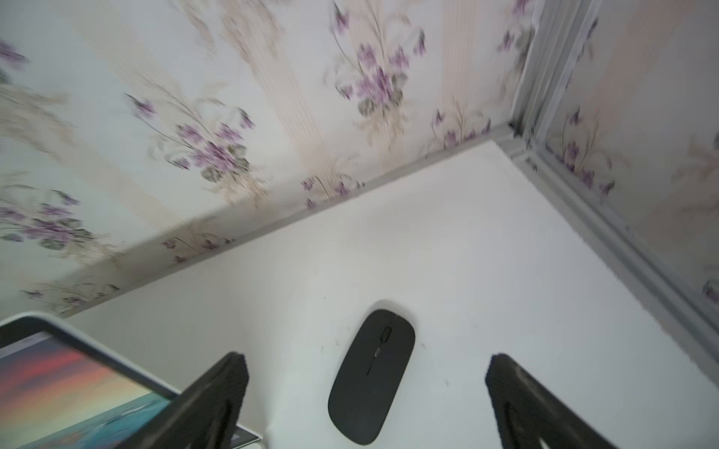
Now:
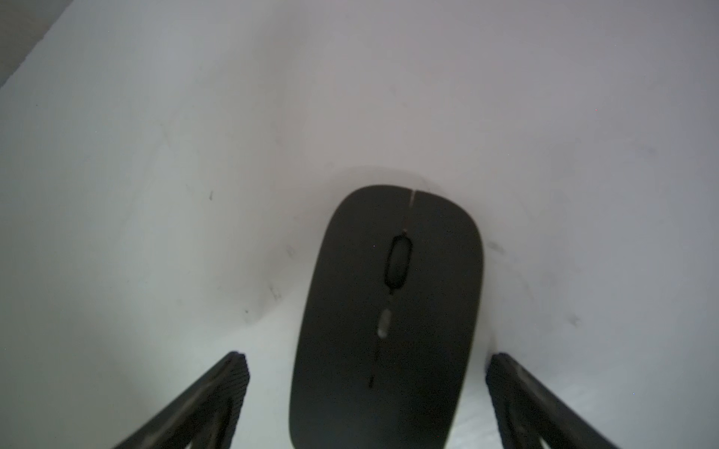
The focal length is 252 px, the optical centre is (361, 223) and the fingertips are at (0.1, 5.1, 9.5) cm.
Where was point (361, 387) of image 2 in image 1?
[363, 378]
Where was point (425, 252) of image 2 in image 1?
[395, 334]
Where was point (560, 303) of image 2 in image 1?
[442, 374]
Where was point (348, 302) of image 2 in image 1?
[366, 345]
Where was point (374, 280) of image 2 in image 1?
[376, 338]
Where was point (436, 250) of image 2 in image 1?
[399, 335]
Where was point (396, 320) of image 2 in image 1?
[380, 355]
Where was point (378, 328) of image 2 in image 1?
[374, 353]
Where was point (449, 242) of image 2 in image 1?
[404, 334]
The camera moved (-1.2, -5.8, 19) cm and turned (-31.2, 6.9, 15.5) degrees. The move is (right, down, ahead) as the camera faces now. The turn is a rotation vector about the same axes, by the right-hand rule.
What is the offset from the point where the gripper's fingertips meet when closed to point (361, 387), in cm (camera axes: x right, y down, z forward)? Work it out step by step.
In image 1: (363, 378)
Lens distortion: small, but non-square pixels can throw off triangulation
Estimated depth ≈ 8.5 cm
Right of the camera ≈ 0.0 cm
Down from the camera ≈ 5.2 cm
From the fingertips = (right, down, depth) - fingertips = (0.0, 5.2, 8.5) - (0.1, 5.1, 9.5) = (-0.1, 0.1, -1.0) cm
Is that point where the fingertips would close? yes
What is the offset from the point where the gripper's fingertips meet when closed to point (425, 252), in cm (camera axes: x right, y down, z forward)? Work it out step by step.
In image 1: (395, 334)
Lens distortion: small, but non-square pixels can throw off triangulation
Estimated depth ≈ 8.3 cm
Right of the camera = (x - centre x) × depth / focal length = (425 - 361) × 8.3 / 252 = 2.1 cm
Down from the camera = (y - centre y) × depth / focal length = (252 - 223) × 8.3 / 252 = 1.0 cm
From the fingertips = (right, down, depth) - fingertips = (2.1, 1.0, 8.3) - (0.1, 5.1, 9.5) = (2.0, -4.1, -1.2) cm
Is that point where the fingertips would close? no
